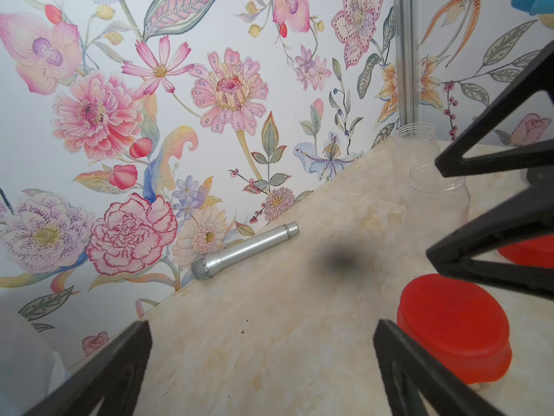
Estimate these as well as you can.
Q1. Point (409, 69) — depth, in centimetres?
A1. Approximately 63.6 centimetres

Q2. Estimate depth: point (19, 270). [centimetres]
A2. Approximately 33.6 centimetres

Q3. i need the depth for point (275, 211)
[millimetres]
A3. Approximately 562 millimetres

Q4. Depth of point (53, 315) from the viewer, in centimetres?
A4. Approximately 38.0 centimetres

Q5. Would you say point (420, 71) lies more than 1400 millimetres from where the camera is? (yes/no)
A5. No

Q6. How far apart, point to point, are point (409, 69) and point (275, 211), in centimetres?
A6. Approximately 50.7 centimetres

